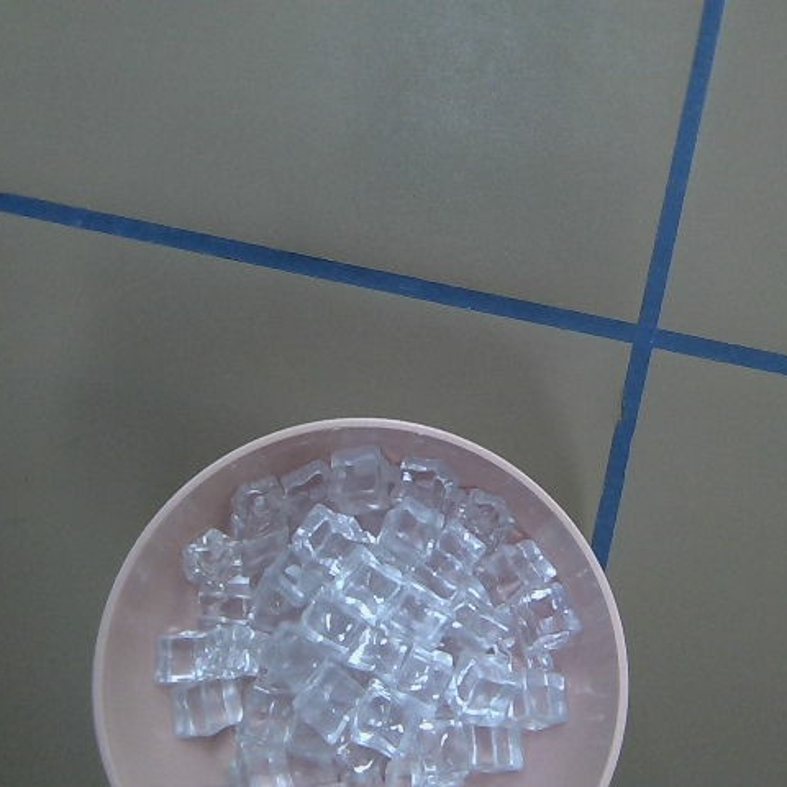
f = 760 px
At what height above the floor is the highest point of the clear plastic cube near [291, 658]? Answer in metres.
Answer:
0.058 meters.
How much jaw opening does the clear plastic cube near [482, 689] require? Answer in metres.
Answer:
0.026 meters.
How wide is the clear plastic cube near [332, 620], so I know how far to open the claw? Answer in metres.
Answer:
0.027 meters.
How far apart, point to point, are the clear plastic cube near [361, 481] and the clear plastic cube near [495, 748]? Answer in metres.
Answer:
0.130 meters.
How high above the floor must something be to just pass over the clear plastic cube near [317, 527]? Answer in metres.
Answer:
0.054 meters.
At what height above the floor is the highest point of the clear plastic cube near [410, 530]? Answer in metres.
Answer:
0.061 meters.
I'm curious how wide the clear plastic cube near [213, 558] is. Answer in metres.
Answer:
0.025 meters.
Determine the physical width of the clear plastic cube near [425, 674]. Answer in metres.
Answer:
0.021 meters.
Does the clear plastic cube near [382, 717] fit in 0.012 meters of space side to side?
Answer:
No.
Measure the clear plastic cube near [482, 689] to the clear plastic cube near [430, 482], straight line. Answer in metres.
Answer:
0.091 meters.
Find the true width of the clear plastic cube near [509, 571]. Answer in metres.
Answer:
0.029 meters.
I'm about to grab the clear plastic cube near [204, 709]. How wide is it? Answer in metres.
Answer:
0.028 meters.
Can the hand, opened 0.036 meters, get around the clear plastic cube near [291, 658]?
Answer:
Yes.
